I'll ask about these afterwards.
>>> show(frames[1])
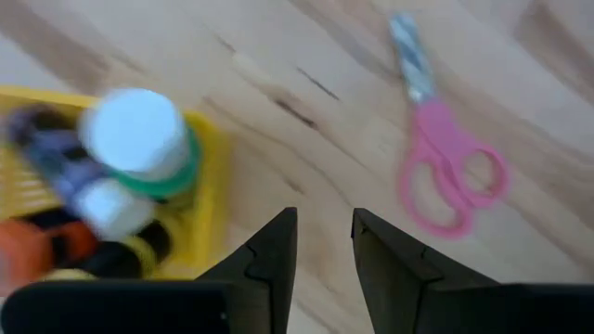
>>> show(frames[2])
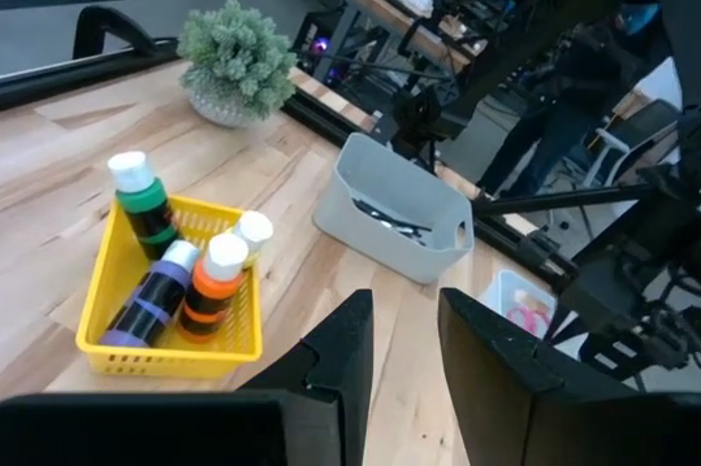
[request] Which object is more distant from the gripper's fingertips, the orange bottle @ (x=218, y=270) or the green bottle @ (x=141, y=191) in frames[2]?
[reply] The green bottle
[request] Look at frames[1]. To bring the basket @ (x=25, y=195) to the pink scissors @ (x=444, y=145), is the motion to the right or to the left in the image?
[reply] Right
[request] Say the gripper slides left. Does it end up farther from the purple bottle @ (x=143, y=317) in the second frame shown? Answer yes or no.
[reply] No
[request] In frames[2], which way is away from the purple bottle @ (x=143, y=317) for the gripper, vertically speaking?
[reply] Up
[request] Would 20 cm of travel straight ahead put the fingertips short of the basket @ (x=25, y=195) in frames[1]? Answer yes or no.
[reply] No
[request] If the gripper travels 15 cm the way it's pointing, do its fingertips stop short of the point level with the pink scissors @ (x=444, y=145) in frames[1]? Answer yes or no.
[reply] No
